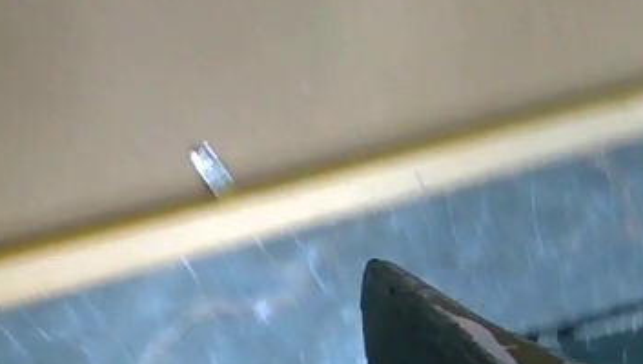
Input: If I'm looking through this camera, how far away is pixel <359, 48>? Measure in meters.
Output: 0.278 meters
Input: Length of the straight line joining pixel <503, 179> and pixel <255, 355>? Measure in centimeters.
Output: 12.1 centimeters
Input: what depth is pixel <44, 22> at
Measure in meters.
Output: 0.221 meters
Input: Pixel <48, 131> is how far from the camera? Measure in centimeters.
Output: 23.3 centimeters
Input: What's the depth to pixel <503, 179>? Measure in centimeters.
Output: 33.3 centimeters
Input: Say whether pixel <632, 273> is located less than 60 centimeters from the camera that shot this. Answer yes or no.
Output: yes
